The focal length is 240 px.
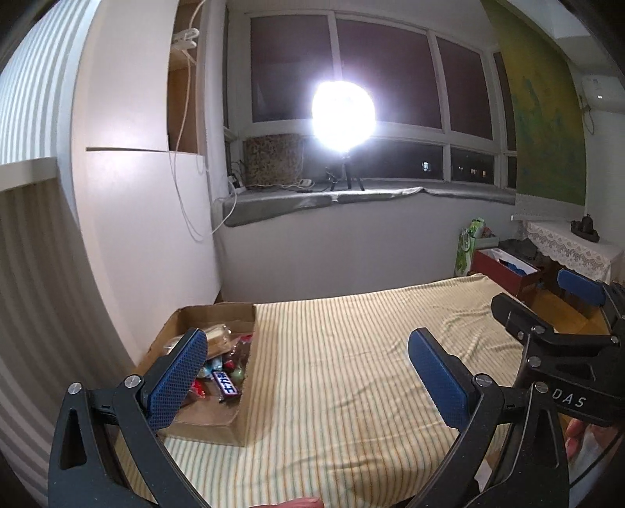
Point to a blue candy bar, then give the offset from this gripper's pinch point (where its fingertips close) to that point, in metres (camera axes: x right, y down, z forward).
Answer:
[226, 381], offset (-0.114, 0.135, 0.161)

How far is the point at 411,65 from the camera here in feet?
4.228

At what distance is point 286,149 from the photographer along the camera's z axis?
1.414 m

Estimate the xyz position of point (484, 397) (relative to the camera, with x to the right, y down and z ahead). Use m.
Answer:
(0.057, 0.044, 0.052)

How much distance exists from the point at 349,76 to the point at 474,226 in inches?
51.29

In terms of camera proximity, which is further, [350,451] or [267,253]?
[267,253]

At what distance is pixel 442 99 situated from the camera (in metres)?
1.385

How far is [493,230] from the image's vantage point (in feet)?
3.242

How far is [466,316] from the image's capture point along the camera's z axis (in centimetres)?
41.5

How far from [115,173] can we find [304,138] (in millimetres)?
1346

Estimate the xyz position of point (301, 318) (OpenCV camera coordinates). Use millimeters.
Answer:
(-14, 116, 476)

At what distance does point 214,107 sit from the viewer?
0.814 metres

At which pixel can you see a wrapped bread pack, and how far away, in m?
(217, 333), 0.324 m

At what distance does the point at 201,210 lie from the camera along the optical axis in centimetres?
75.0

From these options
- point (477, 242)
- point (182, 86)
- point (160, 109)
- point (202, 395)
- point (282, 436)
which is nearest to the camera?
point (282, 436)

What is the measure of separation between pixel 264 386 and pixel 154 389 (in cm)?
28.9

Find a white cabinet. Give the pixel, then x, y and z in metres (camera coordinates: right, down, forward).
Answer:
[140,219], at (-0.330, -0.081, 0.385)

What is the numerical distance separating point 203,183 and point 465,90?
7.110ft

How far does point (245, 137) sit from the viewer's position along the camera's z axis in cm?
138.9

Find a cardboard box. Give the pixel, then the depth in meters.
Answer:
(219, 312), 0.426 meters

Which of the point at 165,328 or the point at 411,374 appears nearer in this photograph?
the point at 411,374
